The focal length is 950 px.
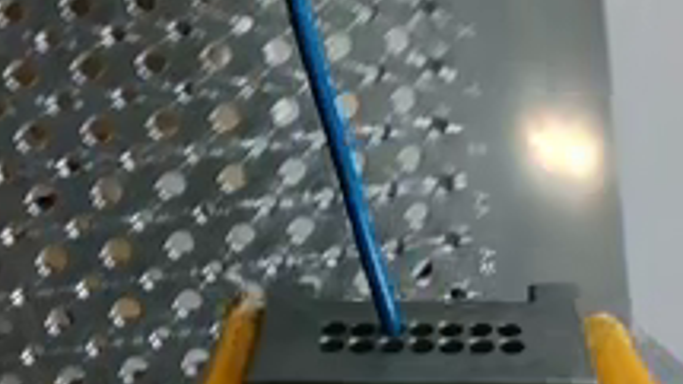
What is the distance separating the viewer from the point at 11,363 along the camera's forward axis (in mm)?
317

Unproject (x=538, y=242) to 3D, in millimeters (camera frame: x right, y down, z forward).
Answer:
(68, 18, 326)

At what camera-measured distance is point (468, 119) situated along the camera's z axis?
12.64 inches

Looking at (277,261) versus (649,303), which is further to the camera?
(649,303)

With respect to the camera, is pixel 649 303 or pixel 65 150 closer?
pixel 65 150

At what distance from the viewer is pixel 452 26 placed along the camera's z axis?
31.8 cm

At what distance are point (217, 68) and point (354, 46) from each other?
45 mm

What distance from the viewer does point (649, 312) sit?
34.4cm

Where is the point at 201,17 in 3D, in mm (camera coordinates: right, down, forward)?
(-45, -56, 311)

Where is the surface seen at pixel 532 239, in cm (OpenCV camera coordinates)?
(6.6, 1.6, 32.6)

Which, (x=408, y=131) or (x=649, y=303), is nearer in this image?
(x=408, y=131)

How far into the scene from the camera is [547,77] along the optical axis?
0.322 meters

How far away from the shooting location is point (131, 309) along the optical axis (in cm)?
31.8

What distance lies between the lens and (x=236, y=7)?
1.023 feet

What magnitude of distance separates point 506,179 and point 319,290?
0.074 metres

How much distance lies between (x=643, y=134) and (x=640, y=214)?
0.094ft

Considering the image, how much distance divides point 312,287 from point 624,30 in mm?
141

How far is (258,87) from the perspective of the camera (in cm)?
31.5

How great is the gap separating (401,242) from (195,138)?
7.7cm

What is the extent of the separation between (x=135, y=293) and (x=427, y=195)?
101mm

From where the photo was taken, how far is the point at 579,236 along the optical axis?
32.7cm
